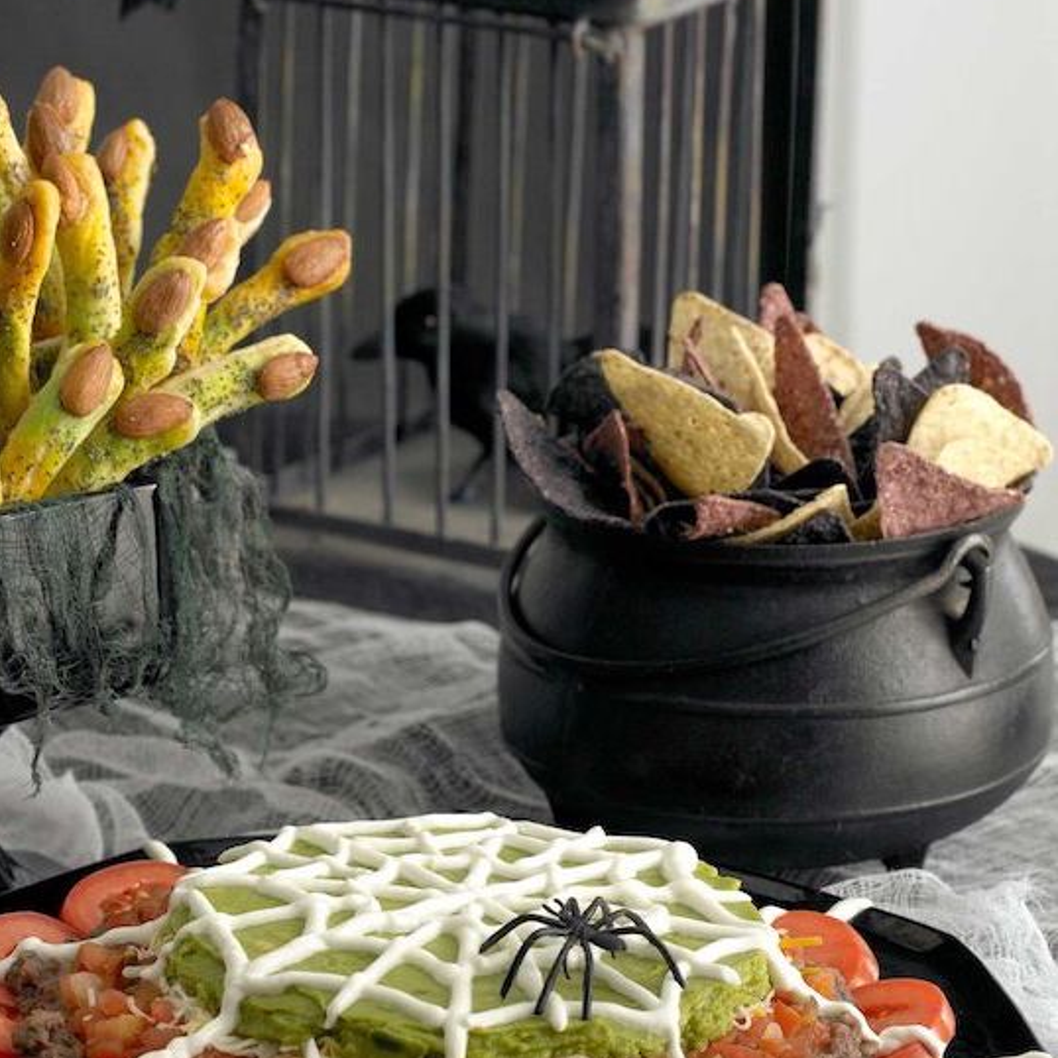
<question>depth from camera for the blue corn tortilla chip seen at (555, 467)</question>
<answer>The camera sees the blue corn tortilla chip seen at (555, 467) at a depth of 1.28m.</answer>
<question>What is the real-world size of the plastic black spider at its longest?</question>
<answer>The estimated length of the plastic black spider is 0.05m.</answer>
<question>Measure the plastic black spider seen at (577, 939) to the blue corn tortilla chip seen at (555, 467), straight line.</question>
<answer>The Euclidean distance from the plastic black spider seen at (577, 939) to the blue corn tortilla chip seen at (555, 467) measures 0.27m.</answer>
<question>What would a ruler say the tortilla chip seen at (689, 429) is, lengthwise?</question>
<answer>The longest visible dimension of the tortilla chip seen at (689, 429) is 0.06m.</answer>
